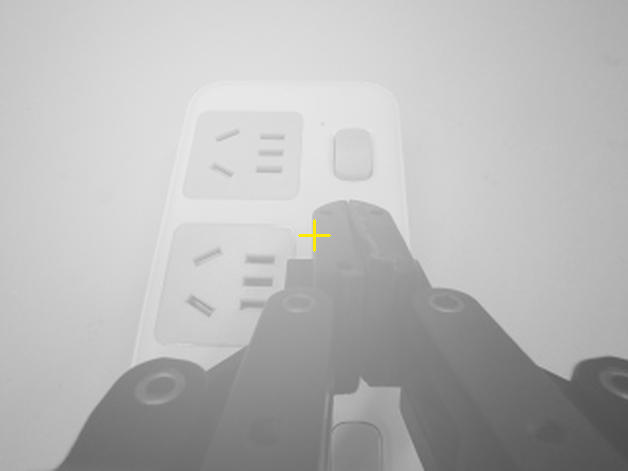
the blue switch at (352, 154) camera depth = 5.1 in.
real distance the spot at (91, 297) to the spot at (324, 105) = 4.0 in.
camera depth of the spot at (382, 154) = 5.2 in.
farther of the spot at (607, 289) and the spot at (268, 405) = The spot at (607, 289).
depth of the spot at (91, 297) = 5.6 in.
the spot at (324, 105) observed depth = 5.6 in.
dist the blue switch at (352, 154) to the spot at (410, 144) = 1.7 in.
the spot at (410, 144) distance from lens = 6.5 in.
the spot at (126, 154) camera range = 6.7 in.
